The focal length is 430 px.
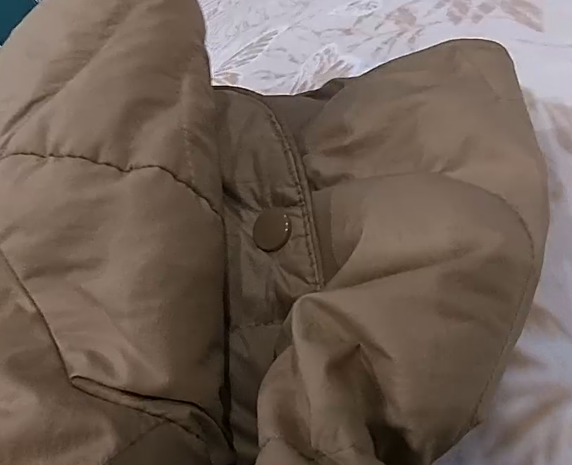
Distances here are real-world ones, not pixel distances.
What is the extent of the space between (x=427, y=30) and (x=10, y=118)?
0.778 feet

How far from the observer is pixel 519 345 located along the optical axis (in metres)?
0.108

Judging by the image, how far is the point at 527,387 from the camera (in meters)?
0.099

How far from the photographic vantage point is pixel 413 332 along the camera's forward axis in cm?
8.1

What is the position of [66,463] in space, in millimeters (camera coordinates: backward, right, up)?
(-67, -44, -42)

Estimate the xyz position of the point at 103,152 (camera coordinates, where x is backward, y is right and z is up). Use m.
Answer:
(-0.094, -0.042, 0.020)

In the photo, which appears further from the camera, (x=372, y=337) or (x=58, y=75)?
(x=58, y=75)

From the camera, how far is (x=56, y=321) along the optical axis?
8.5 cm

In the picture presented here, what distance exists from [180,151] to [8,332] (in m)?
0.057

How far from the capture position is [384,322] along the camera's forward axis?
8.2 centimetres

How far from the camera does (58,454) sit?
68mm

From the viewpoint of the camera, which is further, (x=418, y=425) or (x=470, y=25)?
(x=470, y=25)

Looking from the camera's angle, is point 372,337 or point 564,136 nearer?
point 372,337

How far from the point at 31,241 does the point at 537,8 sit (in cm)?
28.0

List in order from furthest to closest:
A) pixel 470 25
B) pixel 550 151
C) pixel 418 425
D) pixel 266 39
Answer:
pixel 266 39, pixel 470 25, pixel 550 151, pixel 418 425

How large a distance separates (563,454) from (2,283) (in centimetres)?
14.5

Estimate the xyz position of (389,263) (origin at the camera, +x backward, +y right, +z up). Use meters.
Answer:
(-0.091, 0.022, -0.006)

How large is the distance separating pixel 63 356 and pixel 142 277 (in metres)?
0.025

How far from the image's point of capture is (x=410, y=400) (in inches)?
3.07

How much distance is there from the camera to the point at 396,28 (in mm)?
267

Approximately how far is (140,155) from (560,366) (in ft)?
0.395

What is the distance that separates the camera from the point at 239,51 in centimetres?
39.7

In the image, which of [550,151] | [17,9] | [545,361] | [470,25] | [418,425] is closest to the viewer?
[418,425]
